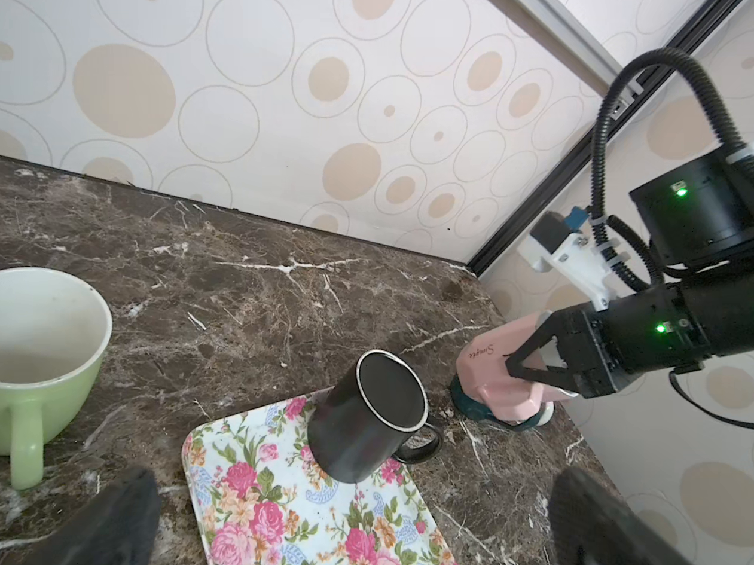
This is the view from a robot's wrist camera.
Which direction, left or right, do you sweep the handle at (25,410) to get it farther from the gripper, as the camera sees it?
Left.
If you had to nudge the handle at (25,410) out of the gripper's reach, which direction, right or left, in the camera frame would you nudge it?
Left.
